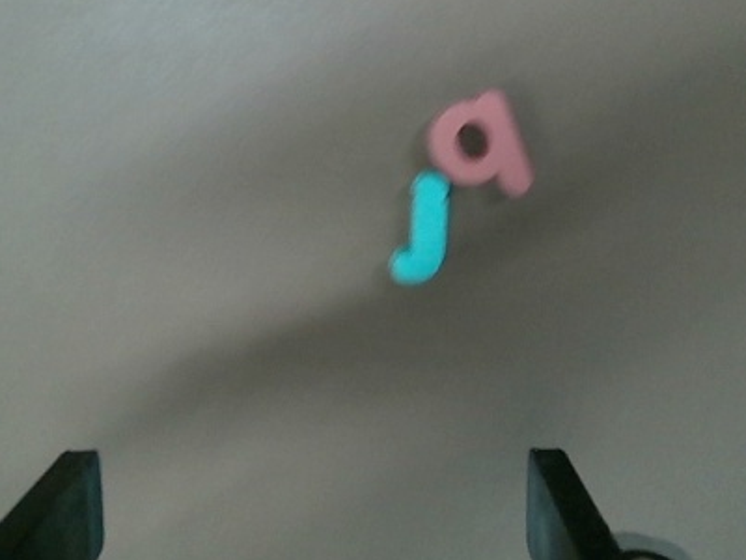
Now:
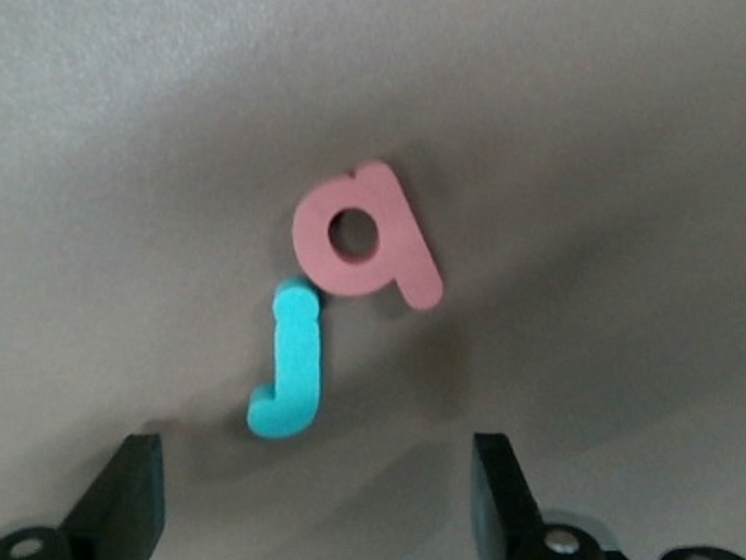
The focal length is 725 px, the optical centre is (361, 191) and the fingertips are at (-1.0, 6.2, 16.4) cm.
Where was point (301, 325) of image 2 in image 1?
[432, 203]
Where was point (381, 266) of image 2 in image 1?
[490, 164]
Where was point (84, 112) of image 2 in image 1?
[287, 52]
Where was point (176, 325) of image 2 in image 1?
[338, 208]
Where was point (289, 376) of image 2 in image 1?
[422, 238]
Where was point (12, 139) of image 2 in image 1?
[237, 69]
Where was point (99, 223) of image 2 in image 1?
[291, 130]
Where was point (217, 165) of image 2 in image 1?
[378, 91]
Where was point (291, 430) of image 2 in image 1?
[422, 277]
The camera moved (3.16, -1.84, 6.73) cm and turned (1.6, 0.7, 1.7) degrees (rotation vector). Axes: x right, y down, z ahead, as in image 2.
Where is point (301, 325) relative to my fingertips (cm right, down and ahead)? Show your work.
In image 1: (432, 203)
Lens distortion: small
With the camera's turn undone = (432, 203) rotated by (-1.6, -0.7, -1.7) degrees = (424, 221)
Disparity in x = 424 - 301 = 123 px
Pixels from centre = 424 - 361 = 63 px
Depth = (focal length * move right - pixels from centre * move ahead) / disparity = (725 * 3.16 - 63 * 6.73) / 123 = (2291 - 423.99) / 123 = 1867.01 / 123 = 15.2 cm
Right of the camera = (x - centre x) * depth / focal length = (301 - 361) * 15.2 / 725 = -1.3 cm
Down from the camera = (y - centre y) * depth / focal length = (325 - 191) * 15.2 / 725 = 2.8 cm
From the fingertips = (right, down, depth) - fingertips = (-1.3, 2.8, 15.2) - (-1.0, 6.2, 16.4) = (-0.3, -3.4, -1.2) cm
Between the fingers? no
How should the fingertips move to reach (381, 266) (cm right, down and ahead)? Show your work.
In image 1: (490, 164)
Lens distortion: small
With the camera's turn undone = (490, 164) rotated by (-1.6, -0.7, -1.7) degrees = (480, 181)
Disparity in x = 480 - 381 = 99 px
Pixels from centre = 480 - 361 = 119 px
Depth = (focal length * move right - pixels from centre * move ahead) / disparity = (725 * 3.16 - 119 * 6.73) / 99 = (2291 - 800.87) / 99 = 1490.13 / 99 = 15.1 cm
Right of the camera = (x - centre x) * depth / focal length = (381 - 361) * 15.1 / 725 = 0.4 cm
Down from the camera = (y - centre y) * depth / focal length = (266 - 191) * 15.1 / 725 = 1.6 cm
From the fingertips = (right, down, depth) - fingertips = (0.4, 1.6, 15.1) - (-1.0, 6.2, 16.4) = (1.4, -4.6, -1.3) cm
Between the fingers? no
